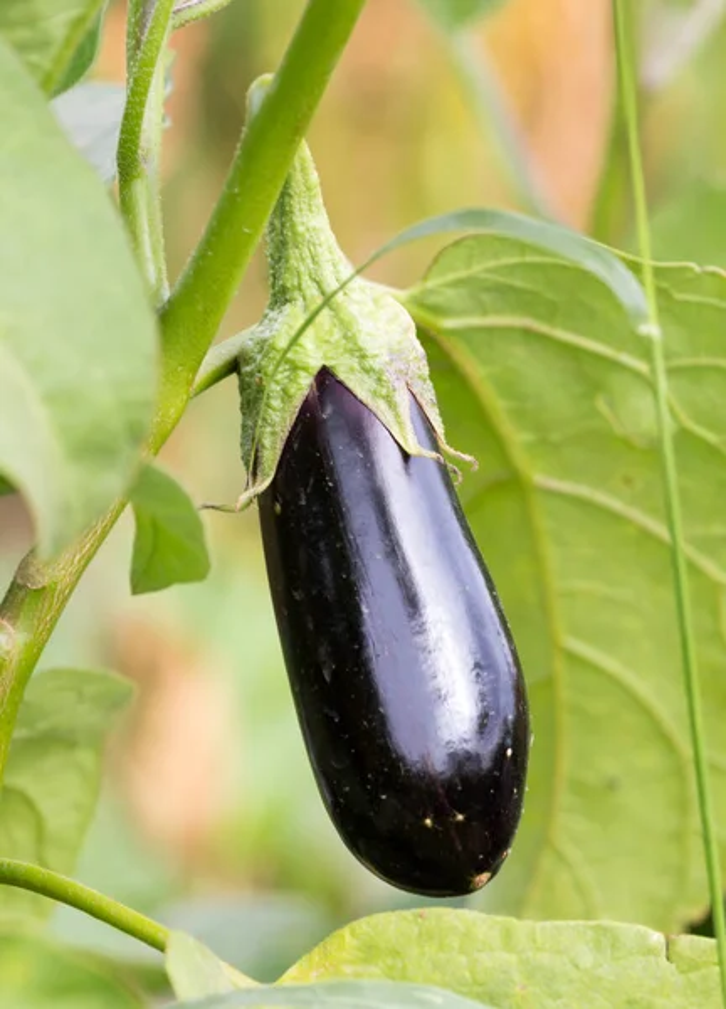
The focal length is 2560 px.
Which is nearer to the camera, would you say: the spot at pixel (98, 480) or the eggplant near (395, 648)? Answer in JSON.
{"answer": "spot at pixel (98, 480)"}

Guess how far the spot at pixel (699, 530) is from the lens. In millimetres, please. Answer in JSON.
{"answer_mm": 961}

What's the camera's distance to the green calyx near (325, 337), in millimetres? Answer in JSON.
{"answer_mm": 790}

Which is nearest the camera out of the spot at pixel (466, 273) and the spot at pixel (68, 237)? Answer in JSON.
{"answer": "spot at pixel (68, 237)"}

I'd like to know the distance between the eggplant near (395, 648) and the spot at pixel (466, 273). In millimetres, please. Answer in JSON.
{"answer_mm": 187}

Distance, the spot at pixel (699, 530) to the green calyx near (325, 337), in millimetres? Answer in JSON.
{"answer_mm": 228}

